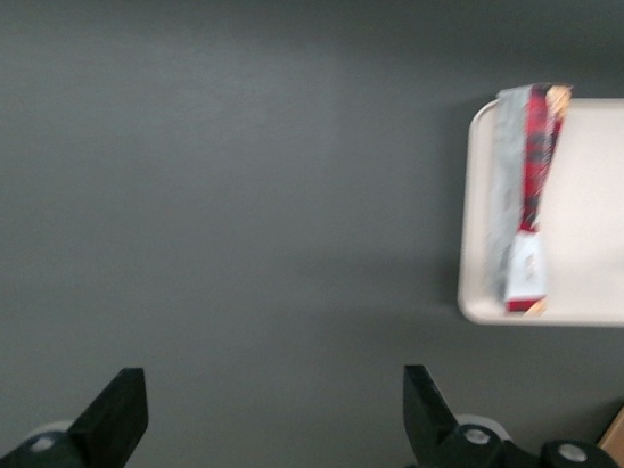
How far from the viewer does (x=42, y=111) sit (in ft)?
1.71

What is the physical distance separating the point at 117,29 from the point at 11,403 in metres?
0.50

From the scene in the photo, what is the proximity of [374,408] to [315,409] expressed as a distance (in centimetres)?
7.5

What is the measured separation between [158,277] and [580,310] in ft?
1.72

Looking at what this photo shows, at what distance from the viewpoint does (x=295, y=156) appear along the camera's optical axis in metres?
0.53

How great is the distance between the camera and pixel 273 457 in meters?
0.59

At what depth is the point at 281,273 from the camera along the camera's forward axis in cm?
55.0

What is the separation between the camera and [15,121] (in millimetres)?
524

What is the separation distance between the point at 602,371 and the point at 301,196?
0.44 m

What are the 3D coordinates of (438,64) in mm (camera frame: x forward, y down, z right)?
(508, -196, 146)

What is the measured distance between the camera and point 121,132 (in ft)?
1.72

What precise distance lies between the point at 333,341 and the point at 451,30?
39.6 centimetres

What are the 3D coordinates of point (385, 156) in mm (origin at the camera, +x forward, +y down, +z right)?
(525, -92, 87)

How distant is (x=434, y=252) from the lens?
0.54m

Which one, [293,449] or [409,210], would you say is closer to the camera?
[409,210]

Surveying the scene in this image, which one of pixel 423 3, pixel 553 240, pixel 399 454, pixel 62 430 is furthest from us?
pixel 399 454

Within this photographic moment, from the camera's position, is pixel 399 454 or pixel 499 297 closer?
pixel 499 297

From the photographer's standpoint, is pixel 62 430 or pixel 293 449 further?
pixel 293 449

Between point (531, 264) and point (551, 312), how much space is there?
0.07 metres

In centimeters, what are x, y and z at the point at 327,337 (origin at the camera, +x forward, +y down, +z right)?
(56.1, 13.1, 1.9)

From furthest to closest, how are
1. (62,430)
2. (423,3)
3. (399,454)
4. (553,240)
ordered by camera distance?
(399,454) > (553,240) > (423,3) > (62,430)

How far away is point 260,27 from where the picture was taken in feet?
1.65

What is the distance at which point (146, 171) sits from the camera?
0.53m
